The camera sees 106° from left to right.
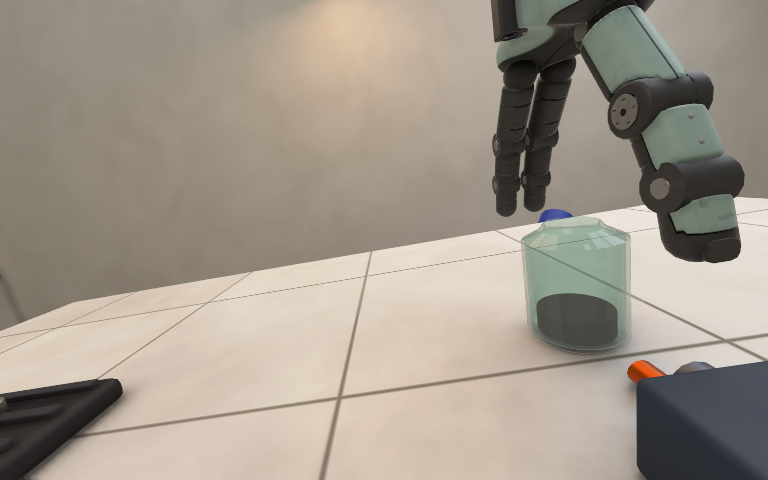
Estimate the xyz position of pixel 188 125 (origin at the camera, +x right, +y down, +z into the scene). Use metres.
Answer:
(-1.171, -0.686, 1.750)

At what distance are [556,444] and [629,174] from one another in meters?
2.21

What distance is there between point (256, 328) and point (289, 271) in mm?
257

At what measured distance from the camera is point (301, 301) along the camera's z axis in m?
0.43

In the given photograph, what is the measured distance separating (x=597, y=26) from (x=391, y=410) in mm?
258

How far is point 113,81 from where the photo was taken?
1705 millimetres

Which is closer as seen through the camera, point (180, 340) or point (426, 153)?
point (180, 340)

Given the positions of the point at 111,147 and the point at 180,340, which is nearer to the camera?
the point at 180,340

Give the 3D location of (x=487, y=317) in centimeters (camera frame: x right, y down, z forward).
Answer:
(10.4, 7.8, 29.5)

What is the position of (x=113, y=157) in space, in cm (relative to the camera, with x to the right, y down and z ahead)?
(-166.1, -50.7, 179.4)

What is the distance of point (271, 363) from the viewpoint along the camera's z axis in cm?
28.3

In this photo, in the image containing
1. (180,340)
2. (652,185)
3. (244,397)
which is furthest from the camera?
(180,340)

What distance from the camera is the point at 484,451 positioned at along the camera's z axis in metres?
0.16

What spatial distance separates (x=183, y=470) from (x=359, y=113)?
1782mm

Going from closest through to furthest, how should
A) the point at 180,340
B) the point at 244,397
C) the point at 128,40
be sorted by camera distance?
the point at 244,397 → the point at 180,340 → the point at 128,40

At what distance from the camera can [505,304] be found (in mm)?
314

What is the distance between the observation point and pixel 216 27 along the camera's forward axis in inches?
64.60

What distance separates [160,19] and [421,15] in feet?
4.79

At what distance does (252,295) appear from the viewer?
0.50m

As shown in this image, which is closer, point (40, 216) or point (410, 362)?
point (410, 362)

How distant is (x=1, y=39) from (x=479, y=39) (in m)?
2.72

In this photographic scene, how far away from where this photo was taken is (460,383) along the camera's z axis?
212 millimetres

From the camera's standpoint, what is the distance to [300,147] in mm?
1769
